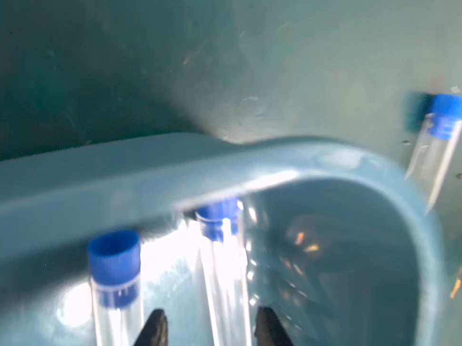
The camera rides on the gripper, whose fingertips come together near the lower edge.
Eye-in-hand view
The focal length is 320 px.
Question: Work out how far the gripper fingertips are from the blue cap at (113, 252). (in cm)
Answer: 3.7cm

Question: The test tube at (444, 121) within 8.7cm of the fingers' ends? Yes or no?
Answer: No

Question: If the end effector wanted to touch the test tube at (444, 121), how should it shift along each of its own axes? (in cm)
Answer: Right 11.7cm, up 2.7cm, forward 8.8cm

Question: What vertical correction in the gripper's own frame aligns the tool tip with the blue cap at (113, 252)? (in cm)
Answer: Up 2.2cm

